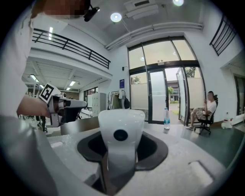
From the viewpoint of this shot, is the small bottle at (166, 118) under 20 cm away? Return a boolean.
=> false
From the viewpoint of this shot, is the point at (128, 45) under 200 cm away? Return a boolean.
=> false
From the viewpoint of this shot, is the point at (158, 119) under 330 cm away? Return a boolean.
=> true
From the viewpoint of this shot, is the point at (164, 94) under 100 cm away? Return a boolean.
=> false
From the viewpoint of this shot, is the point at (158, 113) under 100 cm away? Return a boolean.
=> false
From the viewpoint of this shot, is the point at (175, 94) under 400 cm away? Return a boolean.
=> true
